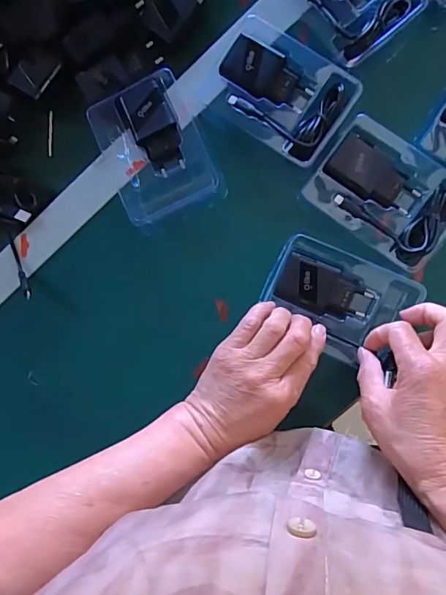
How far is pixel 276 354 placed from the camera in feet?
1.109

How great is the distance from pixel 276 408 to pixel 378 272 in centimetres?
14.8

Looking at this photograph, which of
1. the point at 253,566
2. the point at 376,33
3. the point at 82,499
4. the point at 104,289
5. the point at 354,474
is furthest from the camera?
the point at 104,289

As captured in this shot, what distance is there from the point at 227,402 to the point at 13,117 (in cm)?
35.0

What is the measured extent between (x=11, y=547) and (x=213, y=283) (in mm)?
279

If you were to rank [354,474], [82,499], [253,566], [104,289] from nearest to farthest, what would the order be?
1. [253,566]
2. [82,499]
3. [354,474]
4. [104,289]

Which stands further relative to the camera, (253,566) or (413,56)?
(413,56)

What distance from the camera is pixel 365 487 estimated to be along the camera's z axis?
1.074ft

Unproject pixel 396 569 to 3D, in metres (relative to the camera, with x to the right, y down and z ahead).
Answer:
(0.063, 0.098, 0.159)

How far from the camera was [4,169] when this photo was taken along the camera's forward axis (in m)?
0.445

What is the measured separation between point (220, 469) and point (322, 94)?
318mm

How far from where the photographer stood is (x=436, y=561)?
0.547ft

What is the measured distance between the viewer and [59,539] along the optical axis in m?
0.276

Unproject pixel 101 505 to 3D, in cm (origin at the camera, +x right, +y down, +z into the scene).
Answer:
(-8.2, 14.0, 29.7)

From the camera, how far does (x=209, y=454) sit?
34.1 centimetres

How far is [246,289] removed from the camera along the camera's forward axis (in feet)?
1.512

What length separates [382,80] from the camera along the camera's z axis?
0.402 m

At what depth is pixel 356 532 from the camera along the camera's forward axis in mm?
181

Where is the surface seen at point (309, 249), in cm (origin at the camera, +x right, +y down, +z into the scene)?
(7.5, -4.2, 38.2)

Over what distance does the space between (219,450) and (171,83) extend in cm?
32.2

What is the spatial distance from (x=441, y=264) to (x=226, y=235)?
0.200 m

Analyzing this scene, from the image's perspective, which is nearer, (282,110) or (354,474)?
(354,474)
